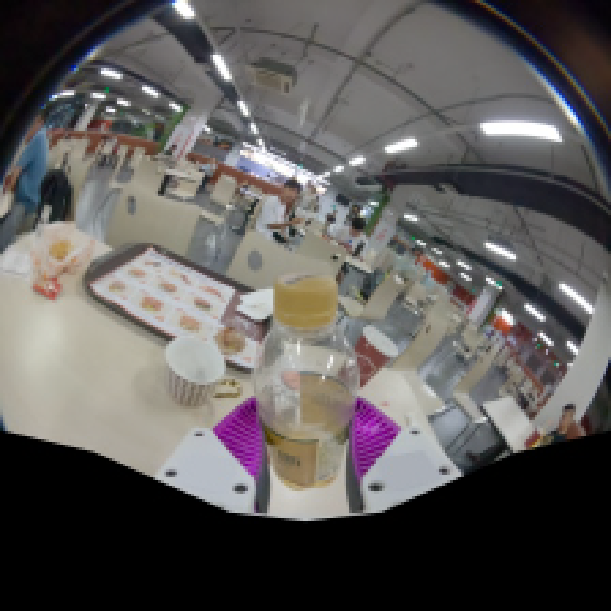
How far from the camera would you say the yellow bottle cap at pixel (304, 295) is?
8.7 cm

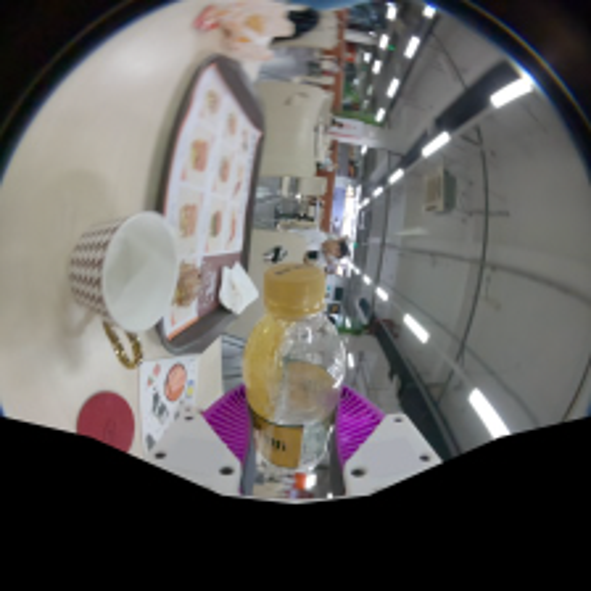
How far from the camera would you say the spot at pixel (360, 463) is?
6.3 cm

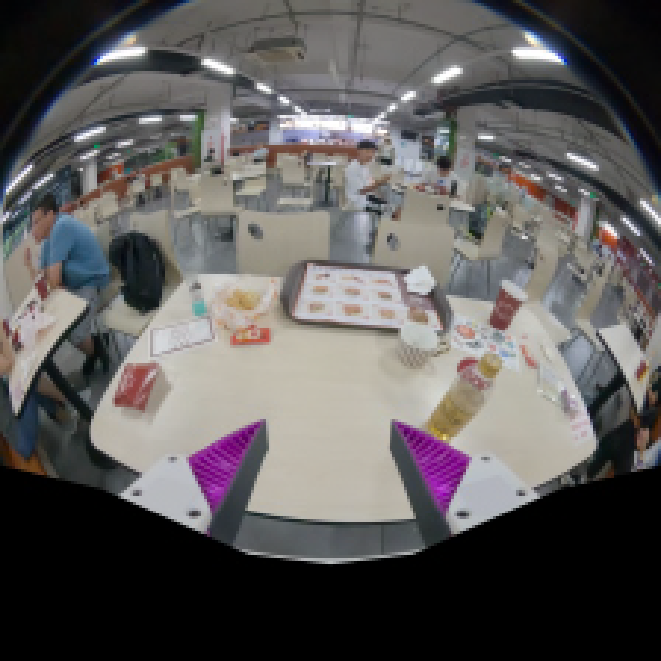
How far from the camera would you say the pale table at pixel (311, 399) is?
43.8 cm

